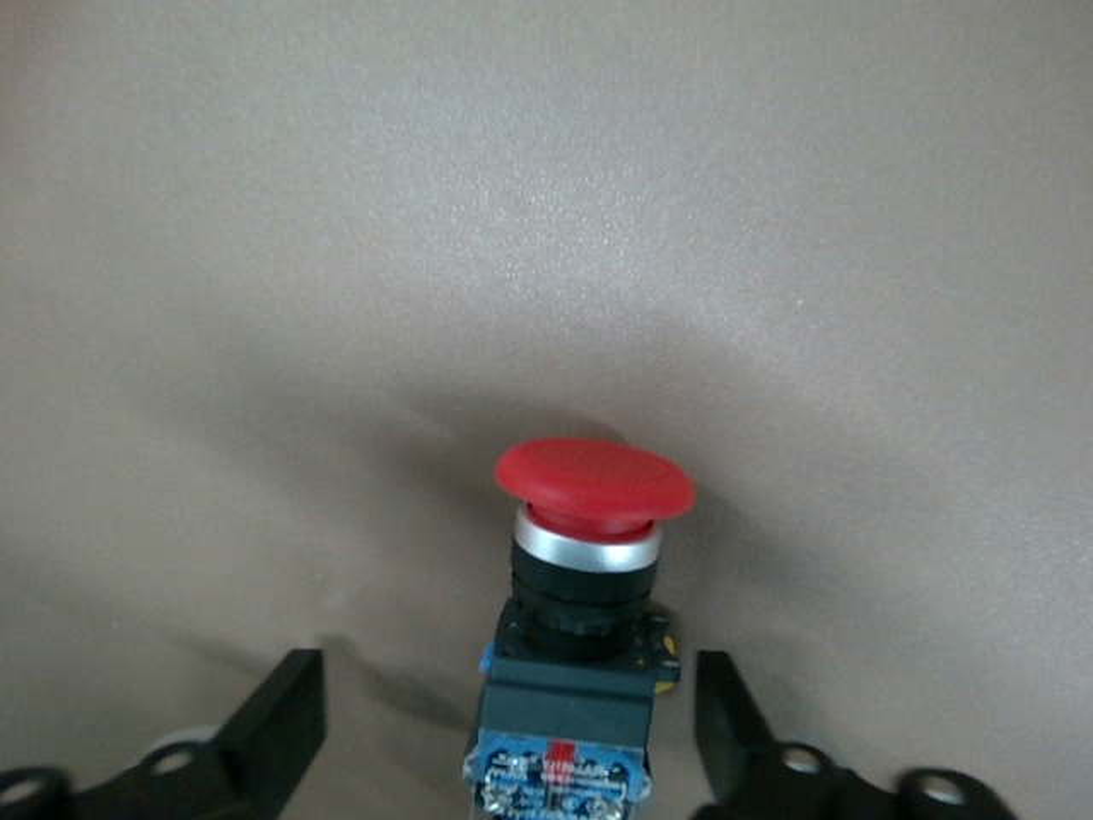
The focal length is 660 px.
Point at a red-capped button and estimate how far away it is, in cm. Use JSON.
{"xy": [586, 487], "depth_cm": 12.1}
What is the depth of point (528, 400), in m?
0.147
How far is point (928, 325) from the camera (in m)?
0.142
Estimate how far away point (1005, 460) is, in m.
0.145
